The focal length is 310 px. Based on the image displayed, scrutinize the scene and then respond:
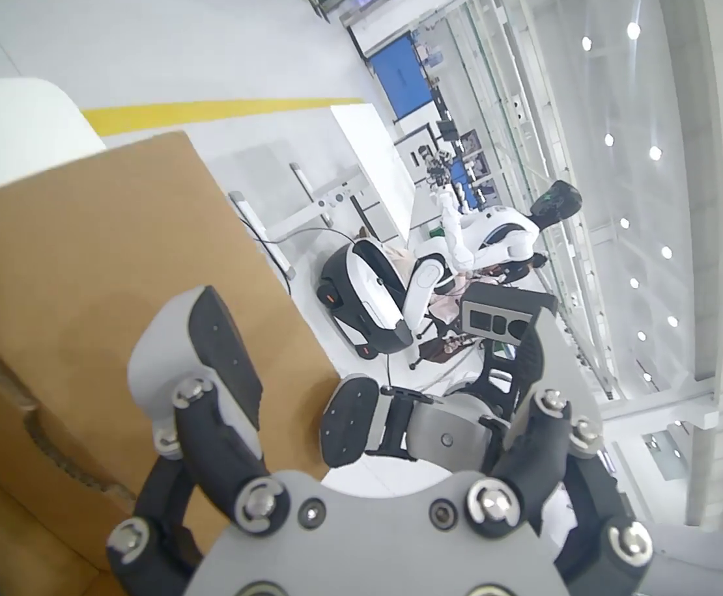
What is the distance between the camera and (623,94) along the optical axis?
17.616 feet

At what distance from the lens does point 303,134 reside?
2449 mm

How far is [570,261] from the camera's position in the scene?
6.842 meters

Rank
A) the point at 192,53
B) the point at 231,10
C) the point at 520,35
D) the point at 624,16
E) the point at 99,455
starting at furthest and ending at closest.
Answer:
the point at 520,35 > the point at 624,16 > the point at 231,10 > the point at 192,53 > the point at 99,455

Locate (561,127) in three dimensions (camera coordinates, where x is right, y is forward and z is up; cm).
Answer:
(436.7, 637.8, 375.0)

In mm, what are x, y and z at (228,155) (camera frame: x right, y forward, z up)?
(-679, 1587, 729)

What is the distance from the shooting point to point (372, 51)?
616.7 centimetres

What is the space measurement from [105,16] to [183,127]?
519 mm

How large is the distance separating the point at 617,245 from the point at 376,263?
732.1cm

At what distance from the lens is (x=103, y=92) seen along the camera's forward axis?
3.670 feet

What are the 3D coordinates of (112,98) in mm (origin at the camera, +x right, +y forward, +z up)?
(-939, 1139, 748)

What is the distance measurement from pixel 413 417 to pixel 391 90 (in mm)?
7800

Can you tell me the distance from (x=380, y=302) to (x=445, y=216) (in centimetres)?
59.1

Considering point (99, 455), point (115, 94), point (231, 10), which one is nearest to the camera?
point (99, 455)

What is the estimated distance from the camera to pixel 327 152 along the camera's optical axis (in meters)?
2.736

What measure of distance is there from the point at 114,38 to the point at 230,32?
44.75 inches

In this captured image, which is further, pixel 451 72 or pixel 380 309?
pixel 451 72

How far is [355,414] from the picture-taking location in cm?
20.8

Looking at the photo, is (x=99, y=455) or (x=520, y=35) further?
(x=520, y=35)

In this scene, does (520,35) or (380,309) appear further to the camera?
(520,35)

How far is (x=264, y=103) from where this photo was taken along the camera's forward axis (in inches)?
83.35

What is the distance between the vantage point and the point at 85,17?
1.121 m

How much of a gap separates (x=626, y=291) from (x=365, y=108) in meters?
8.087
